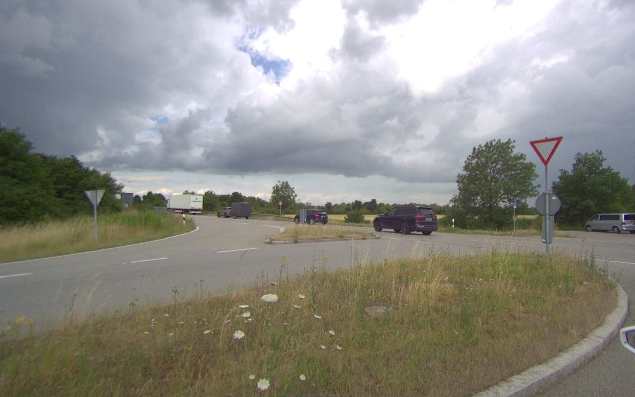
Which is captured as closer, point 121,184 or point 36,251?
point 36,251

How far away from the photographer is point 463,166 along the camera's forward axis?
31950 mm

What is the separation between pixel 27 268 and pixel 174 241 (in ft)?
19.7

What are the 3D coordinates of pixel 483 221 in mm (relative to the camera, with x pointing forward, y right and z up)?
(31585, 15881, -1958)

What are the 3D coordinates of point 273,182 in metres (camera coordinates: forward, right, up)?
(58.06, -8.30, 3.17)

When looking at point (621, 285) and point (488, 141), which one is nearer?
point (621, 285)

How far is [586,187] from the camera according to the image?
3740 centimetres

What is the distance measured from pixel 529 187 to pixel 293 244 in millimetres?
27283

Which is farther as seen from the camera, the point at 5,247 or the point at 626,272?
the point at 5,247

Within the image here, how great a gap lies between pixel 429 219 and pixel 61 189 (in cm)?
3200

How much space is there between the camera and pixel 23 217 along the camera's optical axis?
844 inches

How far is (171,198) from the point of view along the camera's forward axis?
72306mm

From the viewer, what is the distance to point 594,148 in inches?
1558

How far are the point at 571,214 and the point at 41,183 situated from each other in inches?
2097

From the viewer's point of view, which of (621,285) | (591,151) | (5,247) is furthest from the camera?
(591,151)

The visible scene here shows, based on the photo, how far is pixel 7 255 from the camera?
9749 mm

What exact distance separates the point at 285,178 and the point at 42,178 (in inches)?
1429

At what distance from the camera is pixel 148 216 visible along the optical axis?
20.5 m

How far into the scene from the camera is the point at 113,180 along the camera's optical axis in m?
35.4

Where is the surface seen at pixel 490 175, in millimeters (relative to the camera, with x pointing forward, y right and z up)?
(30135, 15777, 2243)

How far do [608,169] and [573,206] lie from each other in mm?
5974

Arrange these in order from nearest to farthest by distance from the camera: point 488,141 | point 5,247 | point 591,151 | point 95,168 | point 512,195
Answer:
point 5,247, point 512,195, point 488,141, point 591,151, point 95,168

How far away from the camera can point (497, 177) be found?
30.4 metres
